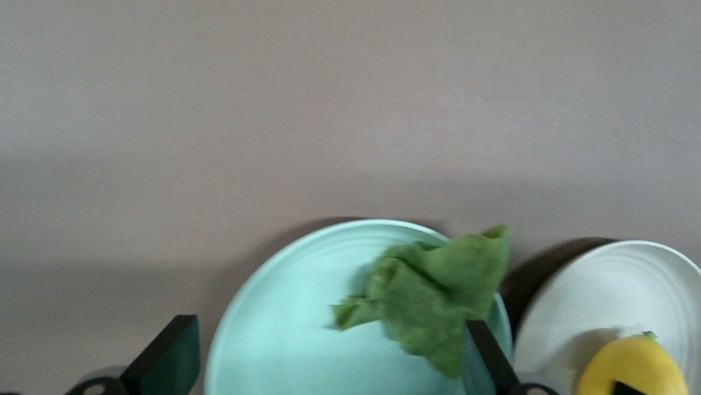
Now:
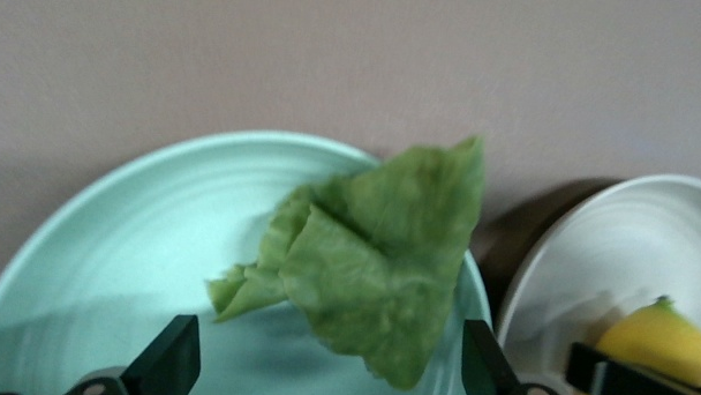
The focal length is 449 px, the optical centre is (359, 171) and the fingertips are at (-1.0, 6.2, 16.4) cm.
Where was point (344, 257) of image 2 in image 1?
[419, 294]
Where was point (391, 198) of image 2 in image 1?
[450, 261]
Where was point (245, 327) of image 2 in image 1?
[353, 334]
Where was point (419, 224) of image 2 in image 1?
[467, 277]
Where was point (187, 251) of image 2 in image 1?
[321, 287]
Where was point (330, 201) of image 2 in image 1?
[409, 257]
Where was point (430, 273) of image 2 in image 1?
[472, 305]
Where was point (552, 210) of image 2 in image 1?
[559, 258]
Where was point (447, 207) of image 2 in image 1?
[485, 268]
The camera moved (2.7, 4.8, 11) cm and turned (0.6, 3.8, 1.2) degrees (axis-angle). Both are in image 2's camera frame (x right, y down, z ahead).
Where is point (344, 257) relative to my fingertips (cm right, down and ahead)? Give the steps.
Match in image 1: (419, 294)
Lens distortion: small
Corrected for the turn = (419, 294) rotated by (-0.6, -3.8, -1.2) degrees = (392, 297)
Disparity in x = 392 - 344 = 48 px
Pixels from centre = 392 - 359 = 33 px
Depth = (focal length · move right - pixels from centre · move ahead) / disparity = (449 · 2.7 - 33 · 11) / 48 = (1212.3 - 363) / 48 = 849.3 / 48 = 17.7 cm
Right of the camera = (x - centre x) · depth / focal length = (344 - 359) · 17.7 / 449 = -0.6 cm
Down from the camera = (y - centre y) · depth / focal length = (257 - 171) · 17.7 / 449 = 3.4 cm
From the fingertips = (right, down, depth) - fingertips = (-0.6, 3.4, 17.7) - (-1.0, 6.2, 16.4) = (0.4, -2.8, 1.3) cm
Is that point where the fingertips would close? no
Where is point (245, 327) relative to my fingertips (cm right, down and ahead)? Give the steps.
Match in image 1: (353, 334)
Lens distortion: small
Corrected for the turn = (353, 334) rotated by (-0.6, -3.8, -1.2) degrees = (327, 340)
Disparity in x = 327 - 245 = 82 px
Pixels from centre = 327 - 359 = -32 px
Depth = (focal length · move right - pixels from centre · move ahead) / disparity = (449 · 2.7 - (-32) · 11) / 82 = (1212.3 - (-352)) / 82 = 1564.3 / 82 = 19.1 cm
Right of the camera = (x - centre x) · depth / focal length = (245 - 359) · 19.1 / 449 = -4.8 cm
Down from the camera = (y - centre y) · depth / focal length = (327 - 171) · 19.1 / 449 = 6.6 cm
From the fingertips = (right, down, depth) - fingertips = (-4.8, 6.6, 19.1) - (-1.0, 6.2, 16.4) = (-3.8, 0.4, 2.7) cm
Is that point where the fingertips would close? no
